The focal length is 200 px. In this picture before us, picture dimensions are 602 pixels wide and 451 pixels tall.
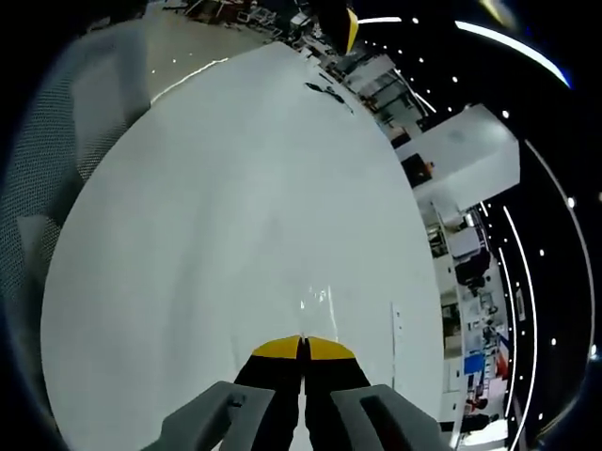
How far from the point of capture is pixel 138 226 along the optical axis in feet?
0.477

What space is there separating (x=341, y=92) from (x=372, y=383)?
1459 mm

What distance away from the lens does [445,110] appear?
2.283m

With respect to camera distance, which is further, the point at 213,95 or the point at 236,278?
the point at 213,95

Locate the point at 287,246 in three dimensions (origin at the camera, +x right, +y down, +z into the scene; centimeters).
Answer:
(-2.0, 0.7, 26.5)

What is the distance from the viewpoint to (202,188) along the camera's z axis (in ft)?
0.685

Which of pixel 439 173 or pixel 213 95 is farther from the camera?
pixel 439 173

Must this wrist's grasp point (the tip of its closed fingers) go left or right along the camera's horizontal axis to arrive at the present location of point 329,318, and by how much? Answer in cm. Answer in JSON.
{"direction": "right", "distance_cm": 2.8}

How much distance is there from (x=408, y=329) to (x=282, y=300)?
1.311ft

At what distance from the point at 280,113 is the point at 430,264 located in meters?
0.872

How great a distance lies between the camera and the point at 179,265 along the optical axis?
0.540 ft

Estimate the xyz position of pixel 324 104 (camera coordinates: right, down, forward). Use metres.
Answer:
(0.088, -0.528, 0.632)

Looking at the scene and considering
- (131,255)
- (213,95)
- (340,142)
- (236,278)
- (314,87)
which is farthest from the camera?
(314,87)

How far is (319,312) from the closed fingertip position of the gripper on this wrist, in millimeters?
140

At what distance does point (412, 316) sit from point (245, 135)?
592 mm

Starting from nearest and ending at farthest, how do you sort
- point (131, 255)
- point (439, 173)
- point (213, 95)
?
point (131, 255), point (213, 95), point (439, 173)

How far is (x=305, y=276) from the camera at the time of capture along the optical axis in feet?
0.875

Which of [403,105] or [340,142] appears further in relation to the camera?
[403,105]

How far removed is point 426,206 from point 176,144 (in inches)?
116.32

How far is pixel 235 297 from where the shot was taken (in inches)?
7.60

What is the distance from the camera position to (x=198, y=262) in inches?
7.08

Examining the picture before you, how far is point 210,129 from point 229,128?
0.123ft

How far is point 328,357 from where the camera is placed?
0.081 m

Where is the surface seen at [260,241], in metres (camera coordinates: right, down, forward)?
(-0.051, 0.000, 0.239)

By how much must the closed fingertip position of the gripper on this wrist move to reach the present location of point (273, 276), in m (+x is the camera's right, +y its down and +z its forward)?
(-0.046, -0.013, 0.106)

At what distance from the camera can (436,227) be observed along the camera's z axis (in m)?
2.506

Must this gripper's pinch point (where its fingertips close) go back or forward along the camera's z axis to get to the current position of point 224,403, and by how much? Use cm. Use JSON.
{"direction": "back", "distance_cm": 8.5}
